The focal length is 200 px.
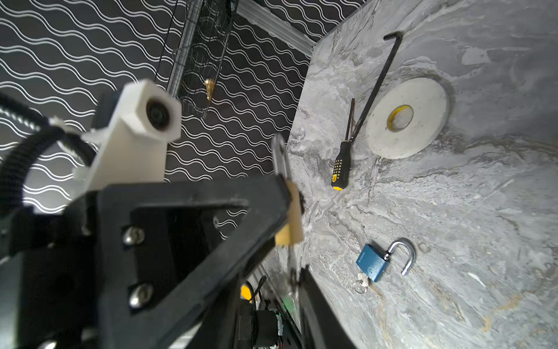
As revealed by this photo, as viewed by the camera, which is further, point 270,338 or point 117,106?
point 270,338

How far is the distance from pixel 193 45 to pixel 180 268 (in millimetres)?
673

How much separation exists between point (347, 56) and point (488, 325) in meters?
0.502

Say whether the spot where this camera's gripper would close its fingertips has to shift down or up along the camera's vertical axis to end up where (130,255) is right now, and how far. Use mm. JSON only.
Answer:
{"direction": "up", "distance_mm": 20}

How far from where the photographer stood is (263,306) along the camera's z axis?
519mm

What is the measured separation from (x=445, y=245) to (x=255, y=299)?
48.4 centimetres

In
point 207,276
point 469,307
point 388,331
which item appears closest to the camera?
point 207,276

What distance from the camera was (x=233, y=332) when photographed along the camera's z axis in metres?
0.079

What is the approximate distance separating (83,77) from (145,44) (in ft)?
0.577

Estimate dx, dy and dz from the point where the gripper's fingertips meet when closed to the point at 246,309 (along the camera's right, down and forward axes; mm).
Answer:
(-46, 224, 314)

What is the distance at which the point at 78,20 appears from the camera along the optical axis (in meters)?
0.495

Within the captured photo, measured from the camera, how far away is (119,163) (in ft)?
0.379

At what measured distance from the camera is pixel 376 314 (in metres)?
0.272

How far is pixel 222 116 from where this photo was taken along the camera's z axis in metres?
0.651

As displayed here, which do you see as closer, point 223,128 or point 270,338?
point 270,338

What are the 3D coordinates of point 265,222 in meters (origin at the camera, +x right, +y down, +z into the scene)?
(-0.001, 0.018, 0.072)

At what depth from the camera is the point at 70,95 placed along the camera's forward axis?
50.0 centimetres

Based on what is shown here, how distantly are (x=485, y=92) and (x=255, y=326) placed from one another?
0.518 metres

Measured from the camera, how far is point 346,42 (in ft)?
1.655

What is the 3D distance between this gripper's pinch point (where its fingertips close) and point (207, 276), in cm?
3.5

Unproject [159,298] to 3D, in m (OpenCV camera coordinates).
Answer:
(-0.042, 0.046, 0.075)

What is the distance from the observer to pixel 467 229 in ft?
0.694

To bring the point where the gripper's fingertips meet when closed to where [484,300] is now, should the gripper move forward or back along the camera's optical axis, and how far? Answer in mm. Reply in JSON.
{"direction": "forward", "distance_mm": 94}

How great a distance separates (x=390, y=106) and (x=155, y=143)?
0.349 meters

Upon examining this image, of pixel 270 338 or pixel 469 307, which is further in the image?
pixel 270 338

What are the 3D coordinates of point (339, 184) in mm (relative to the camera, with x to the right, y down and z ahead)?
(133, 26, 369)

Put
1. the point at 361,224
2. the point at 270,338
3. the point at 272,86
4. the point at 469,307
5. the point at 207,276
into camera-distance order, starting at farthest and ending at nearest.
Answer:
the point at 272,86 → the point at 270,338 → the point at 361,224 → the point at 469,307 → the point at 207,276
